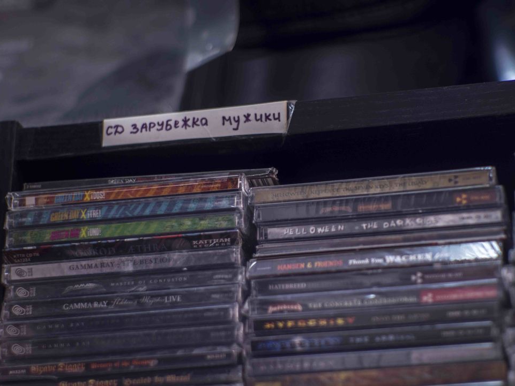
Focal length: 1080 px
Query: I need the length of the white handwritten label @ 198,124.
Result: Around 9.4 centimetres.
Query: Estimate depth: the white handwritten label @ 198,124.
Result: Around 54.7 centimetres.
